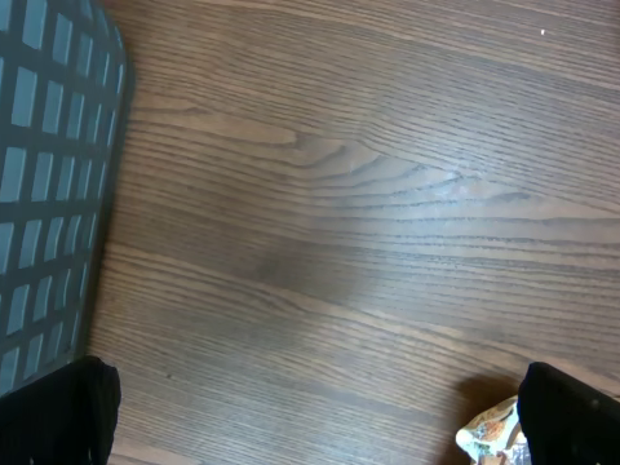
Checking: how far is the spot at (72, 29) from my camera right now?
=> ~23.1 cm
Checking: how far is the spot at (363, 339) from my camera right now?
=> ~33.8 cm
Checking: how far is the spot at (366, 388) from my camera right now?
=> ~34.0 cm
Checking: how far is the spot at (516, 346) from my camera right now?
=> ~33.1 cm
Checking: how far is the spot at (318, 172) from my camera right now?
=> ~33.1 cm
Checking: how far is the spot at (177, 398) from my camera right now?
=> ~35.0 cm
